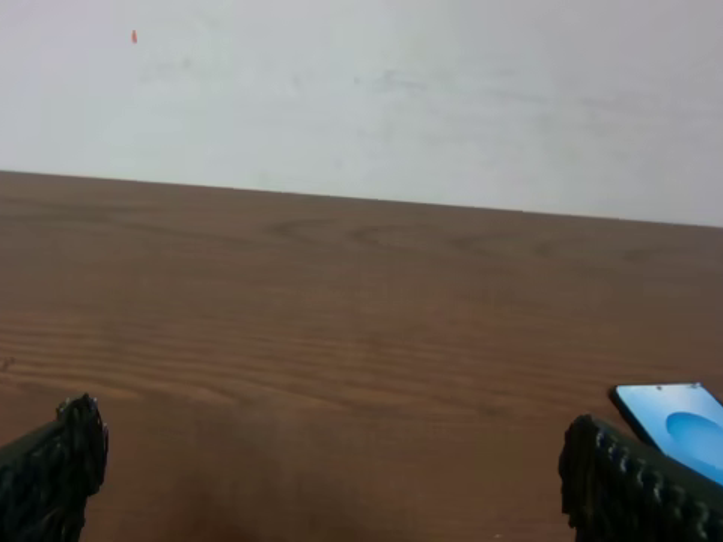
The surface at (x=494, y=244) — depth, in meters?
0.550

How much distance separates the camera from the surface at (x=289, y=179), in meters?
0.599

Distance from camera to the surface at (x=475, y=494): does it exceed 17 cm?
yes

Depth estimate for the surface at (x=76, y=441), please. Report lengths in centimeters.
8.9

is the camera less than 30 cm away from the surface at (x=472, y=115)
no

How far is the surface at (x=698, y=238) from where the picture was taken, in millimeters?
632

